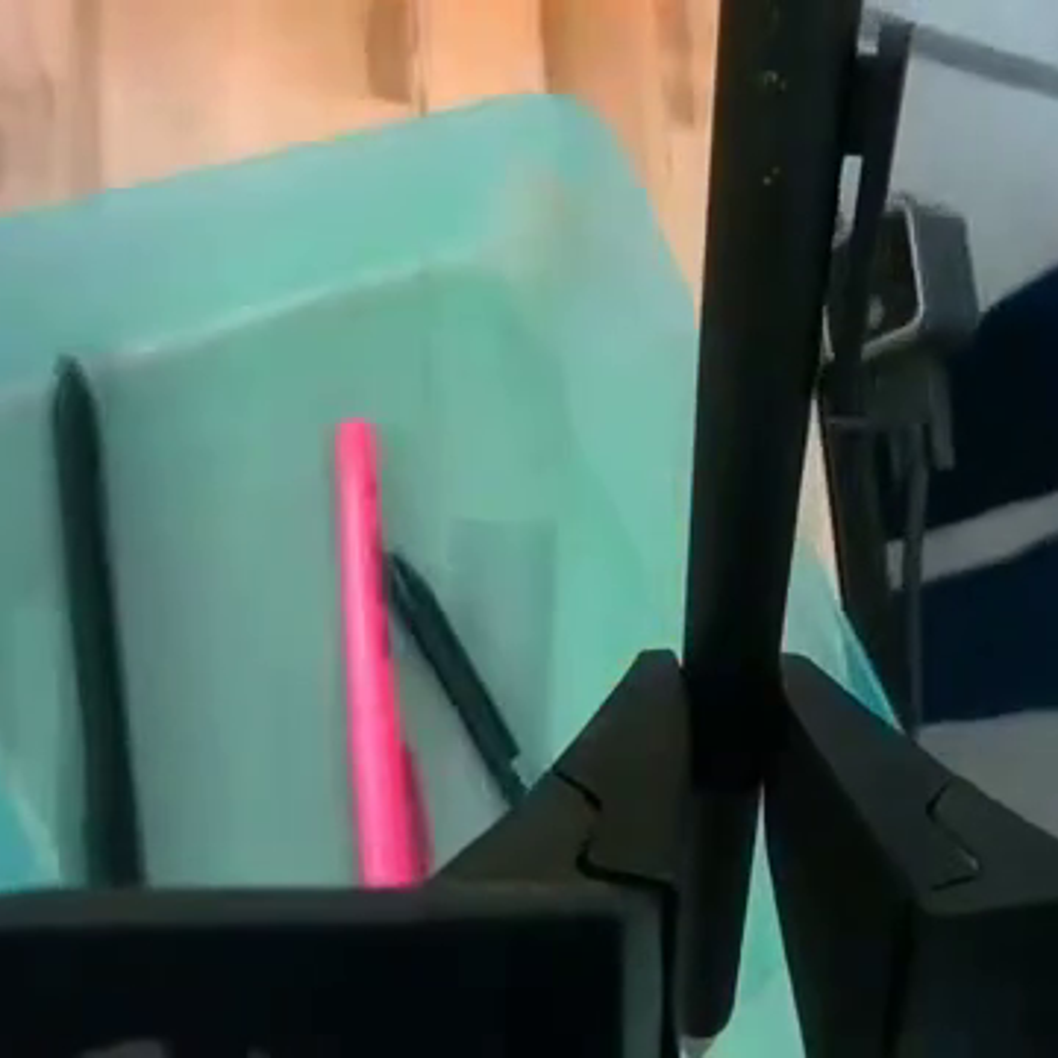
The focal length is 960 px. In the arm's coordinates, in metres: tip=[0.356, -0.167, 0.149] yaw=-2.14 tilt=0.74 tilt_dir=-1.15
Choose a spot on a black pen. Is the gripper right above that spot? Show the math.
Black pen: at (756, 351)
Where the gripper would land: (415, 746)
Error right in the image ≈ -0.019 m (as if seen from straight overhead; perspective puts the point's pixel right of the landing spot)
Error up in the image ≈ 0.024 m
Image right, in the arm's axes = (cos(yaw), sin(yaw)) = (cos(-2.14), sin(-2.14)) = (-0.539, -0.842)
Image up, in the arm's axes = (-sin(yaw), cos(yaw)) = (0.842, -0.539)
Move = error right · image right + error up · image up = -0.019 · (-0.539, -0.842) + 0.024 · (0.842, -0.539) = (0.030, 0.003) m
Target = tip + move = (0.356, -0.167) + (0.030, 0.003) = (0.386, -0.164) m
Length of the move = √(0.030² + 0.003²) = 0.030 m
Lined up (within 0.02 m)? 0.030 ≥ 0.02, so no
